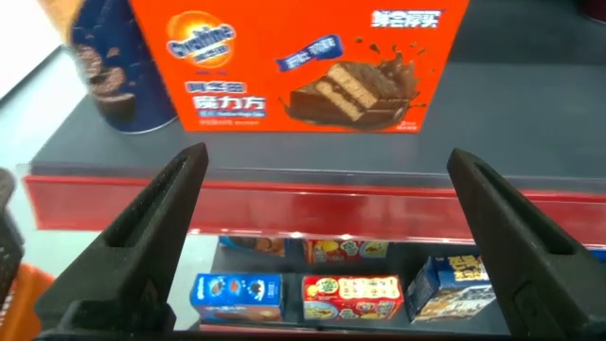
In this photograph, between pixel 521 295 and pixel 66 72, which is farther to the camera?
pixel 66 72

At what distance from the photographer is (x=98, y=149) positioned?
0.743 ft

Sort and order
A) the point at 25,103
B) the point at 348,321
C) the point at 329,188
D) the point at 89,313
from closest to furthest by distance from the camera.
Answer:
the point at 89,313
the point at 329,188
the point at 348,321
the point at 25,103

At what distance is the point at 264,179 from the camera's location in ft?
0.70

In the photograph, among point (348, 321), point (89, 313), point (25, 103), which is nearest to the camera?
point (89, 313)

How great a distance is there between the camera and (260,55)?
0.19 m

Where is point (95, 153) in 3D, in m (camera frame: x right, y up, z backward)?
(-0.150, 0.015, -0.224)

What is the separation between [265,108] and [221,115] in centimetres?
3.4

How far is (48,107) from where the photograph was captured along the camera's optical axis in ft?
5.36

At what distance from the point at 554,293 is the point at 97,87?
0.833ft

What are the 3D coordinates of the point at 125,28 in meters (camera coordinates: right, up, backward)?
(-0.107, 0.088, -0.187)

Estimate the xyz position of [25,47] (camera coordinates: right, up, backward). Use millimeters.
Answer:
(-1536, 699, -1717)

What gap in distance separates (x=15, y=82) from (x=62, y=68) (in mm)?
238

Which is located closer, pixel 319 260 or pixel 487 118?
pixel 487 118

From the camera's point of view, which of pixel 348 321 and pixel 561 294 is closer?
pixel 561 294

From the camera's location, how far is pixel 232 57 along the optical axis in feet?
0.62

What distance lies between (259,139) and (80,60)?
0.12 m

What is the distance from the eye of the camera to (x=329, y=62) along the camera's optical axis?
190 mm

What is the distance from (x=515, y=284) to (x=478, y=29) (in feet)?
1.06

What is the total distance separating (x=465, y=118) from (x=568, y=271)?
19.3 cm

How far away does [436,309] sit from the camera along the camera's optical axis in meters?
0.47

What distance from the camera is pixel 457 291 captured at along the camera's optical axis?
0.42 m

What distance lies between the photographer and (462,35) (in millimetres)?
318
